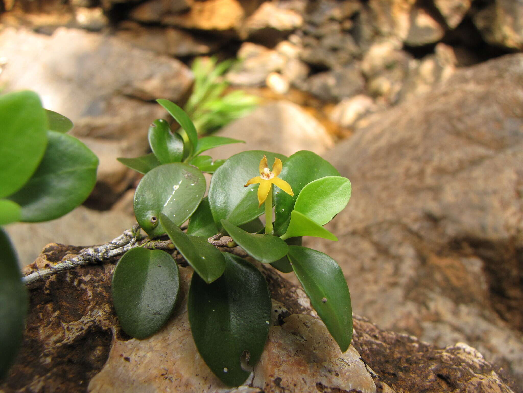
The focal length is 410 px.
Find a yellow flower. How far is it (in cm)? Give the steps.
Pixel: (269, 179)
Edges: (260, 206), (275, 157)
Size in pixels = √((275 − 260)² + (206 − 157)²) = 51 px
Actual size ≈ 1.4 cm
Distance from the camera = focal length × actual size ÷ size in pixels = 410 × 1.4 ÷ 51 = 11.3 cm
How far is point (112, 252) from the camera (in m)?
0.134
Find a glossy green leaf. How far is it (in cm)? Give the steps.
Pixel: (230, 318)
Edges: (227, 384), (234, 255)
Size in pixels = √((234 − 227)² + (384 − 255)²) = 129 px
Actual size ≈ 3.6 cm
Distance from the camera = focal length × actual size ÷ size in pixels = 410 × 3.6 ÷ 129 = 11.4 cm
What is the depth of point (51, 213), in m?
0.099
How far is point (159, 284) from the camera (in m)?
0.120
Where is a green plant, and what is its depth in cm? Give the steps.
Pixel: (234, 217)
Edges: (165, 99), (261, 353)
Size in pixels = √((261 − 165)² + (353 − 99)²) = 272 px
Actual size ≈ 7.9 cm
Distance from the camera = focal length × actual size ÷ size in pixels = 410 × 7.9 ÷ 272 = 11.9 cm
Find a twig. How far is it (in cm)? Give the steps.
Pixel: (113, 252)
Edges: (22, 279), (232, 241)
Size in pixels = √((232 − 22)² + (279 − 241)²) = 213 px
Actual size ≈ 6.9 cm
Distance from the camera = focal length × actual size ÷ size in pixels = 410 × 6.9 ÷ 213 = 13.3 cm
